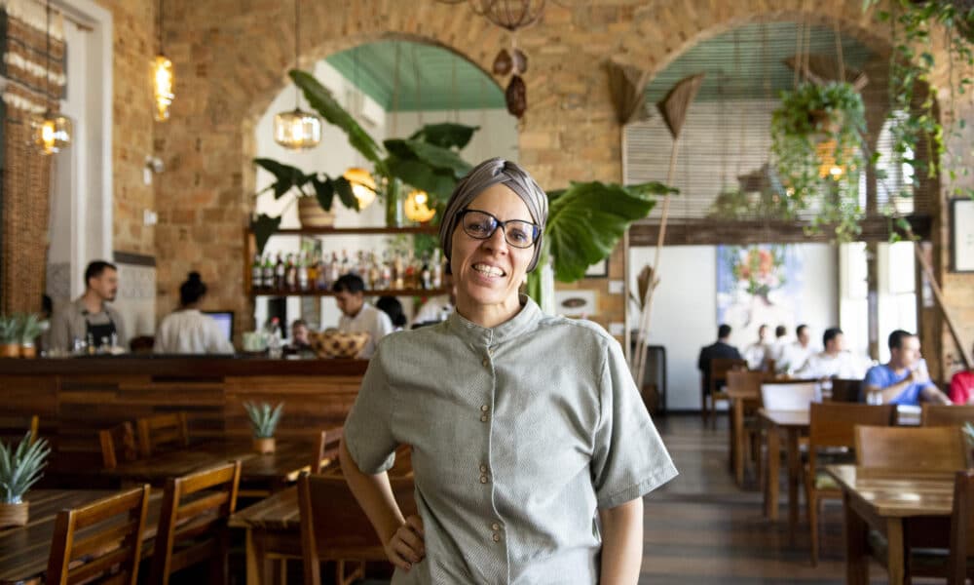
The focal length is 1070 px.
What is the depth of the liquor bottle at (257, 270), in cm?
931.2
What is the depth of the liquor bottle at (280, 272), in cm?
925.0
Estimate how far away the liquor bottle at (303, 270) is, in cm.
913.3
